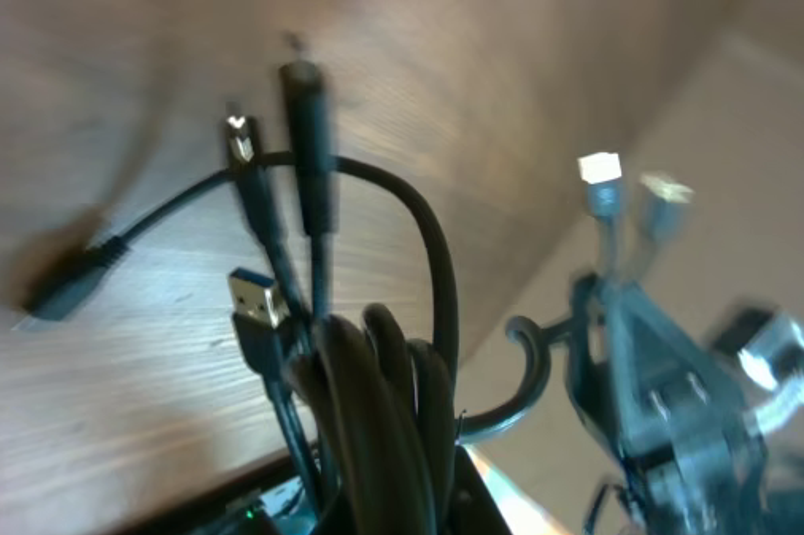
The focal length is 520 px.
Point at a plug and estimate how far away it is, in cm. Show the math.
Location: (64, 284)
Edges: (33, 316), (113, 237)
Apparent size = sqrt((113 - 33)^2 + (316 - 237)^2) = 112 px
Actual size ≈ 4.6 cm
Depth = focal length * actual size / apparent size = 520 * 4.6 / 112 = 21.4 cm
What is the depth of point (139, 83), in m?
0.18
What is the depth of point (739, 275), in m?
0.76
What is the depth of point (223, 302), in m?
0.30
